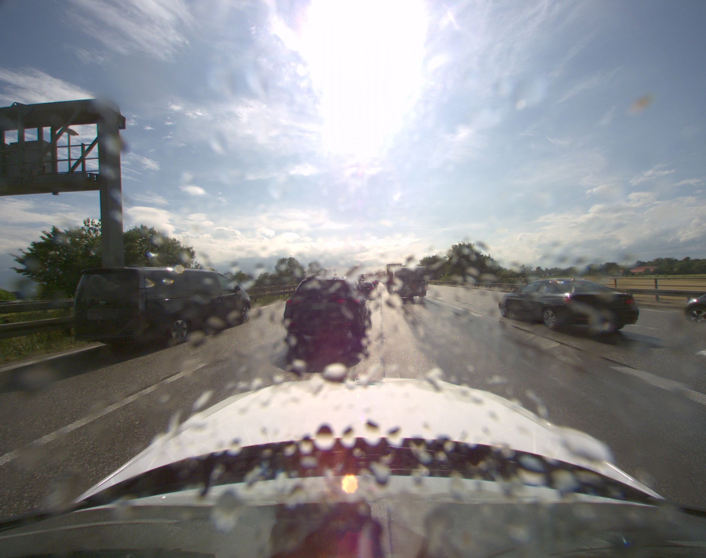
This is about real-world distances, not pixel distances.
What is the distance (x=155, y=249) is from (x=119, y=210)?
3181cm

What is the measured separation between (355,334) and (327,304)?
33.4 inches

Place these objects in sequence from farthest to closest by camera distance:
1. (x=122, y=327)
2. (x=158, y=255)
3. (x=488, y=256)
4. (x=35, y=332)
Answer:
(x=488, y=256)
(x=158, y=255)
(x=35, y=332)
(x=122, y=327)

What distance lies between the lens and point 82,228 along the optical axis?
32830 millimetres

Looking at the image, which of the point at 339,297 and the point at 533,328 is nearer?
the point at 339,297

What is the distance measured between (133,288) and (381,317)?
7.55 meters

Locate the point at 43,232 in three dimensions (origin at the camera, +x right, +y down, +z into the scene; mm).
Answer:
(-32885, -4681, 27631)

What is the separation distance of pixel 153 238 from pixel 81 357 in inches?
1522

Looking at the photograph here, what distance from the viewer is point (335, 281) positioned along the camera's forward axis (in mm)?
5648

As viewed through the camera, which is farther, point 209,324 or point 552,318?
point 209,324

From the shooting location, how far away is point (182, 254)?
38441 millimetres

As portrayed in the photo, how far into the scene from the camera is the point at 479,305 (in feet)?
45.8

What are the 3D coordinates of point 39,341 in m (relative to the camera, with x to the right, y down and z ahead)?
(-7.54, 1.49, 6.26)

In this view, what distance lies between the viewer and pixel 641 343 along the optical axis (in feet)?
18.7

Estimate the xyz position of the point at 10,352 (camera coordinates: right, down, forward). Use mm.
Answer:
(-7453, 1593, 5661)

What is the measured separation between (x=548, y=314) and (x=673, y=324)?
3740 mm

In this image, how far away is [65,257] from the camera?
28.8 metres

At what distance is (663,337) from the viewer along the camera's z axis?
245 inches

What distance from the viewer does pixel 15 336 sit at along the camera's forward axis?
580 centimetres

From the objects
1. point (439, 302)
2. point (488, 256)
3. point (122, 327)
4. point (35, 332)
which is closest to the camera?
point (122, 327)

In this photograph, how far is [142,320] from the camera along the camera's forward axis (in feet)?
18.8

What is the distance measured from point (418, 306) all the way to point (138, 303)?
39.3 feet

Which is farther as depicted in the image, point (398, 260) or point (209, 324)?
point (398, 260)
